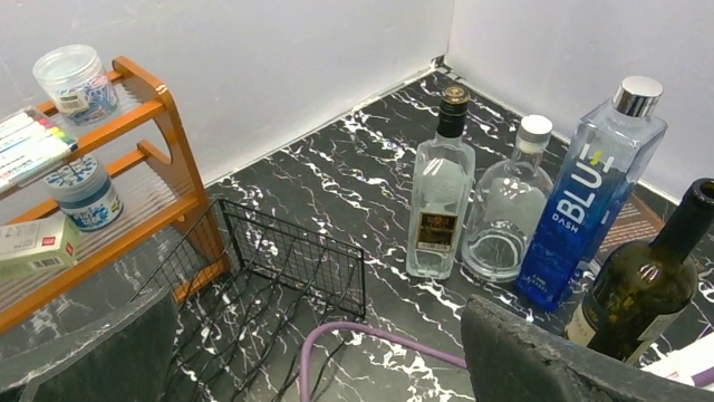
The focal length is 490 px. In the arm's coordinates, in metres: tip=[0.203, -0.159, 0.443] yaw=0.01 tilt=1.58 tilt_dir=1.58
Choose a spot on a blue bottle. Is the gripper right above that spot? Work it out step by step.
Blue bottle: at (618, 134)
Going straight down, the gripper lands: below the image
Offset right in the image ≈ 0.260 m
Offset up in the image ≈ 0.267 m
Image right, in the arm's axes = (cos(yaw), sin(yaw)) = (cos(0.01), sin(0.01)) = (1.000, 0.010)
Image up, in the arm's axes = (-sin(yaw), cos(yaw)) = (-0.010, 1.000)
Move = offset right · image right + offset up · image up = 0.260 · (1.000, 0.010) + 0.267 · (-0.010, 1.000) = (0.257, 0.270) m
Target = tip + move = (0.203, -0.159) + (0.257, 0.270) = (0.460, 0.111) m
Distance to move = √(0.257² + 0.270²) = 0.373 m
Lined up (within 0.02 m)? 0.373 ≥ 0.02, so no
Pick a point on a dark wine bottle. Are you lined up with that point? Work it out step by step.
Dark wine bottle: at (638, 296)
Going straight down, the gripper lands: below the image
Offset right in the image ≈ 0.270 m
Offset up in the image ≈ 0.153 m
Image right, in the arm's axes = (cos(yaw), sin(yaw)) = (cos(0.01), sin(0.01)) = (1.000, 0.010)
Image up, in the arm's axes = (-sin(yaw), cos(yaw)) = (-0.010, 1.000)
Move = offset right · image right + offset up · image up = 0.270 · (1.000, 0.010) + 0.153 · (-0.010, 1.000) = (0.268, 0.156) m
Target = tip + move = (0.203, -0.159) + (0.268, 0.156) = (0.471, -0.003) m
Distance to move = √(0.268² + 0.156²) = 0.310 m
Lined up (within 0.02 m)? 0.310 ≥ 0.02, so no
